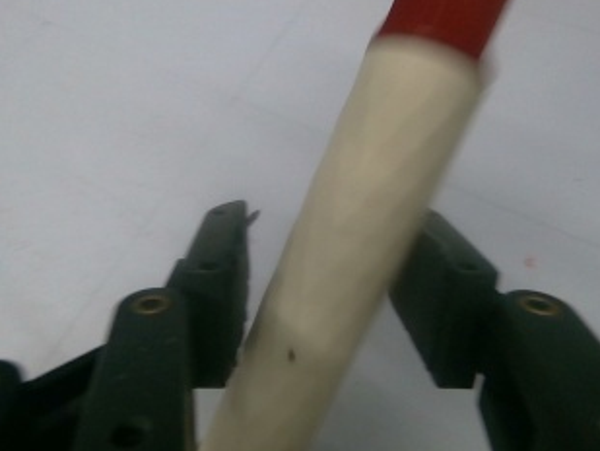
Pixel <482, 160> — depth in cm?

17.2

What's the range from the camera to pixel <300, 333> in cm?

8.5

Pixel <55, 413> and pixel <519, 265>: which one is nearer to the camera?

pixel <55, 413>

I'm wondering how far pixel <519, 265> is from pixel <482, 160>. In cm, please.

4.4

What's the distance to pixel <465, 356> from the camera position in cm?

7.9

